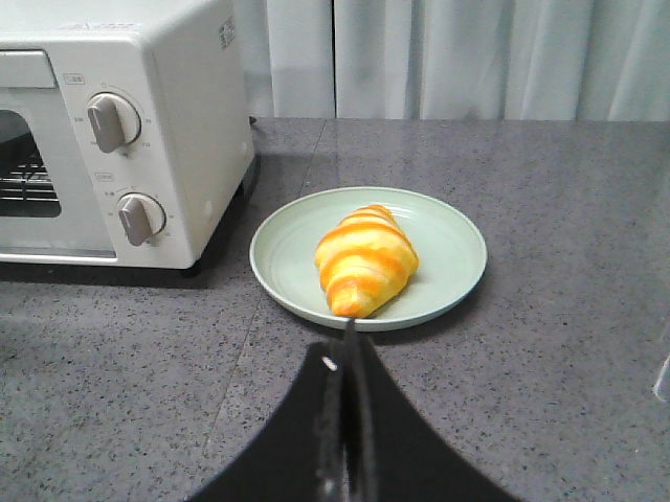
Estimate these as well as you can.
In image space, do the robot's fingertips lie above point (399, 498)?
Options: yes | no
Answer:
yes
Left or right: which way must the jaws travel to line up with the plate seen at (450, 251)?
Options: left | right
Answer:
right
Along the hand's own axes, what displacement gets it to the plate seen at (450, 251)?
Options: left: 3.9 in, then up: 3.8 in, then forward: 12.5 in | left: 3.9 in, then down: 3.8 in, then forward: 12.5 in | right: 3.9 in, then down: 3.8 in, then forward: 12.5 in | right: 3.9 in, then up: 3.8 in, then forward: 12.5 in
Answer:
right: 3.9 in, then down: 3.8 in, then forward: 12.5 in
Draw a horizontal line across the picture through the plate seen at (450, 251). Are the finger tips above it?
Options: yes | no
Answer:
no
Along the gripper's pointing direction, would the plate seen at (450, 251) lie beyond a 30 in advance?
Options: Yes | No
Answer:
No
